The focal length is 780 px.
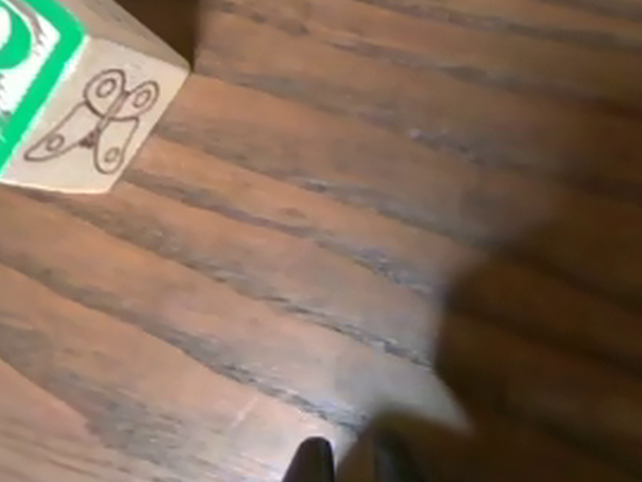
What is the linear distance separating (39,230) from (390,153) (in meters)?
0.070

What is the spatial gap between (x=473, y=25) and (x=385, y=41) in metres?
0.014

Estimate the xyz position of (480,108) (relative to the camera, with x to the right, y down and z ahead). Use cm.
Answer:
(2.5, -2.1, 12.0)

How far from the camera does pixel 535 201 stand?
0.118m

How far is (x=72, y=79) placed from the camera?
0.112 metres

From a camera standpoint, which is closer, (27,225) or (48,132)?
(48,132)

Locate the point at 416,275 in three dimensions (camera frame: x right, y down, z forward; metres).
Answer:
(0.015, 0.005, 0.124)

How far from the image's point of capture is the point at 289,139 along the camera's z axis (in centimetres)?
13.1

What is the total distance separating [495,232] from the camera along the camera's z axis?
120 mm

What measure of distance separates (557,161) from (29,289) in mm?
100

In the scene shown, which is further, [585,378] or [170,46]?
[170,46]

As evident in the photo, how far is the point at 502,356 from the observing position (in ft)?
0.393

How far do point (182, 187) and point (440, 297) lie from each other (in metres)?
0.049

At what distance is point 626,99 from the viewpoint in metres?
0.113

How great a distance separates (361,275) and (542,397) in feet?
0.111

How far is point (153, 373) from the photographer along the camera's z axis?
5.54 inches

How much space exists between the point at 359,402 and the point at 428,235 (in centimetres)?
3.0

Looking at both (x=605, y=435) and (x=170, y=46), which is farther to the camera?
(x=170, y=46)

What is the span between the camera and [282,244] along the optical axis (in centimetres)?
13.2

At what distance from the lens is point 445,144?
12.2 centimetres

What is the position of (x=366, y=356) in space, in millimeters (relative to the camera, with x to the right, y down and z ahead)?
(7, 19, 127)
